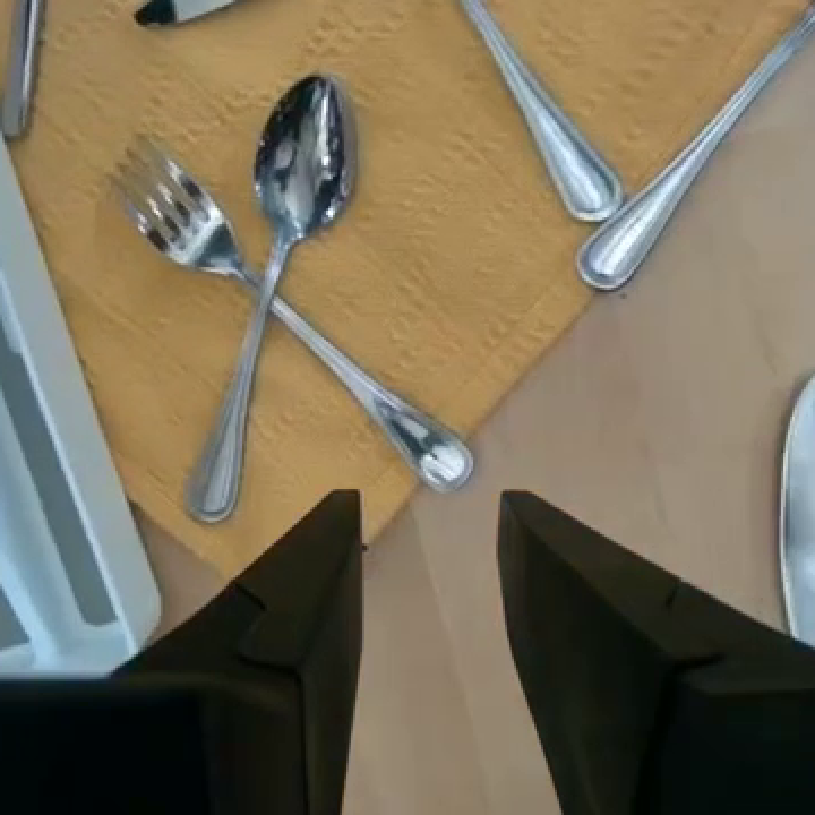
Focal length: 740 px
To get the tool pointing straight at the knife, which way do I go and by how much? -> right 152 millimetres, down 81 millimetres
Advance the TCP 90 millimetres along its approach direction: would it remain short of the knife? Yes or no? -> yes
